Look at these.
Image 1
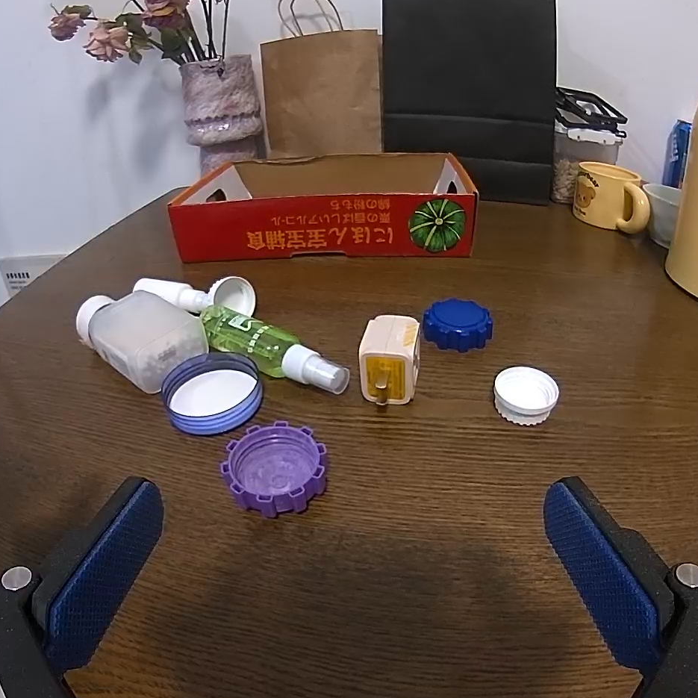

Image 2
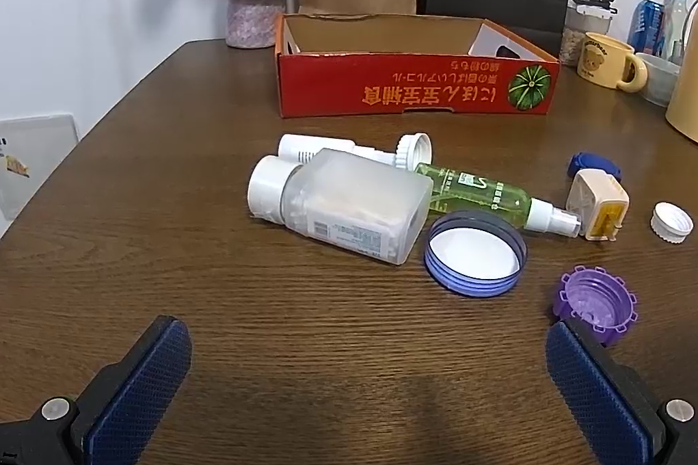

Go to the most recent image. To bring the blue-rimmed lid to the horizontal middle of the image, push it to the left.
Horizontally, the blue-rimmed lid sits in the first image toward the left.
